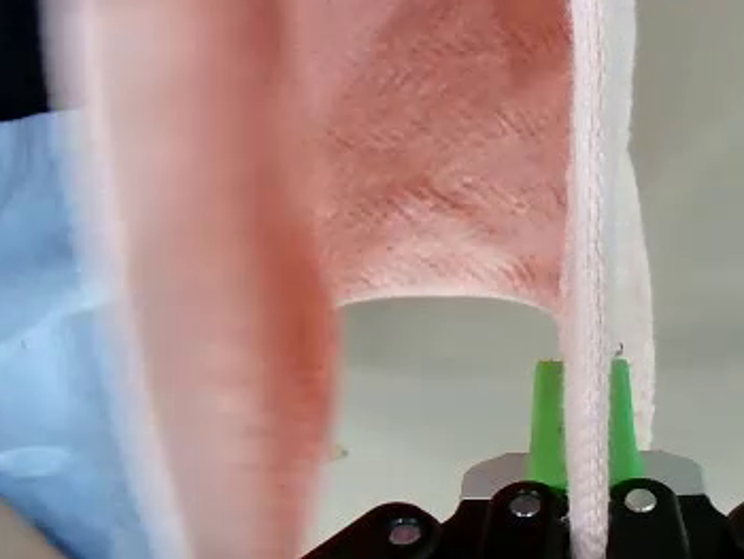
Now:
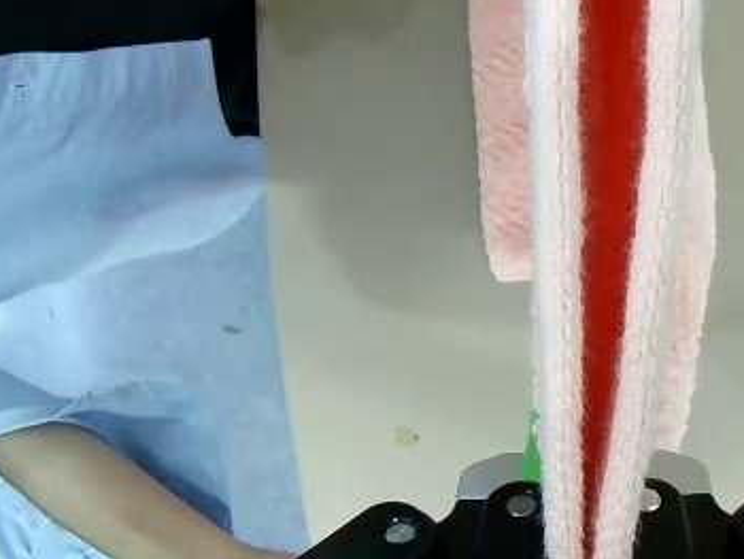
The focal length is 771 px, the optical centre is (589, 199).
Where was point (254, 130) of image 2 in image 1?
hidden
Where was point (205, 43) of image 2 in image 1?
hidden
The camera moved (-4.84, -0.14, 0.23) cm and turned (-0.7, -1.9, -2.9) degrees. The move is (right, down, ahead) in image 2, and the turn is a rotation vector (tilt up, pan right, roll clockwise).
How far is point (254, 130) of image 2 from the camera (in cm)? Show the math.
Match in image 1: hidden, so can't triangulate
Depth by eye ≈ 51.9 cm
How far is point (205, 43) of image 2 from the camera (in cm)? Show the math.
Match in image 1: hidden, so can't triangulate
Depth by eye ≈ 45.1 cm
